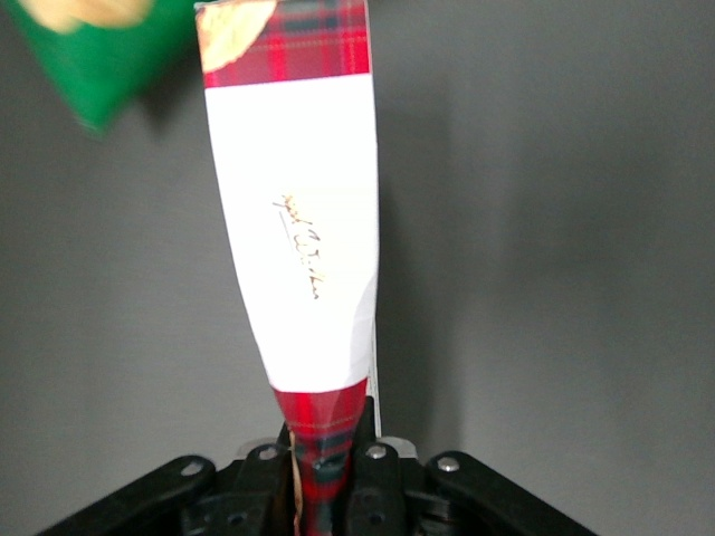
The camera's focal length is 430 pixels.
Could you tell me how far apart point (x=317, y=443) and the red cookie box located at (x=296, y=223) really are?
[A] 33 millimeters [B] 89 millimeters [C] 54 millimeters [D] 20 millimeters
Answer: [C] 54 millimeters
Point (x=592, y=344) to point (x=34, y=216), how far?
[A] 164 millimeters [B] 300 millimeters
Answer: [B] 300 millimeters
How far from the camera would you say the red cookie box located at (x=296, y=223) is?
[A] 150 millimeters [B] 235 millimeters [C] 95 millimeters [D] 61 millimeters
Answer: [C] 95 millimeters
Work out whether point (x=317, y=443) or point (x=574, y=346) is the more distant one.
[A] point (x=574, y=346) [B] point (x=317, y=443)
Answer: [A] point (x=574, y=346)
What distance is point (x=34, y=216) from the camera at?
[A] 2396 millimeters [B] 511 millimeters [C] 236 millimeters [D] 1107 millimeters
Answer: [C] 236 millimeters
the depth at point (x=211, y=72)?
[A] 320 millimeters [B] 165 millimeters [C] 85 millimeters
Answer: [C] 85 millimeters
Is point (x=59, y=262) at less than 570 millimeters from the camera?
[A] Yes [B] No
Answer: [A] Yes
